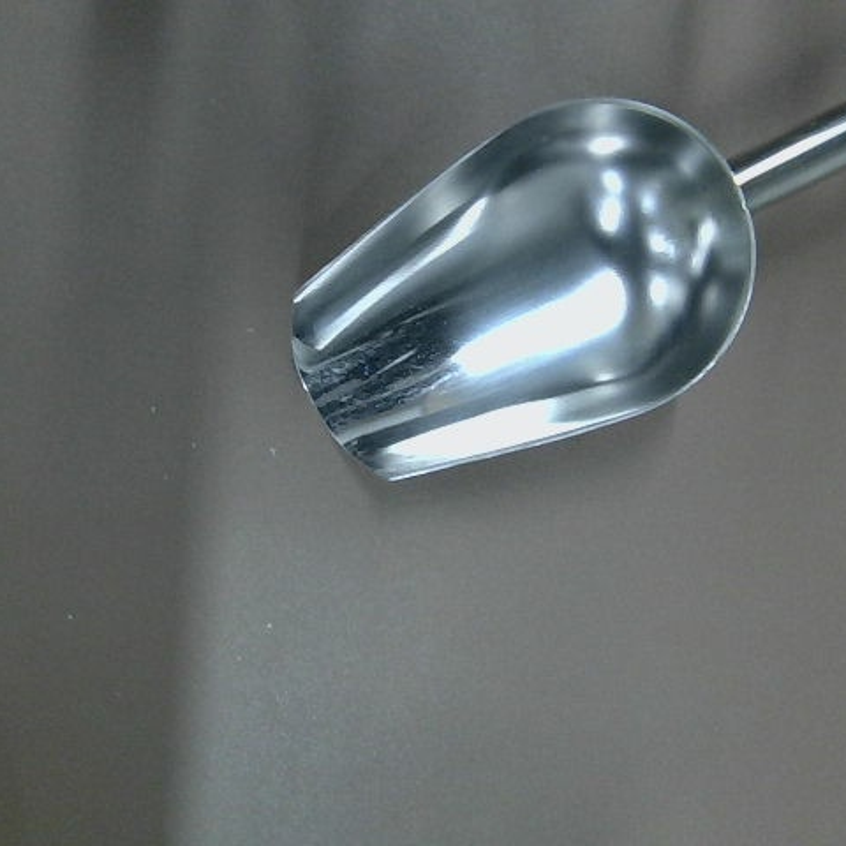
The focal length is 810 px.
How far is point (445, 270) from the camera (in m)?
0.262
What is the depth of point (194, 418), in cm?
28.2
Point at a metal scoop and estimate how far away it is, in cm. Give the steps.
Pixel: (531, 363)
Edge pixels: (586, 101), (683, 390)
Apparent size = √((683 − 586)² + (390 − 101)²) = 305 px
Actual size ≈ 9.2 cm
Depth = focal length × actual size / apparent size = 810 × 9.2 / 305 = 24.4 cm
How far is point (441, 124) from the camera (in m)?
0.277
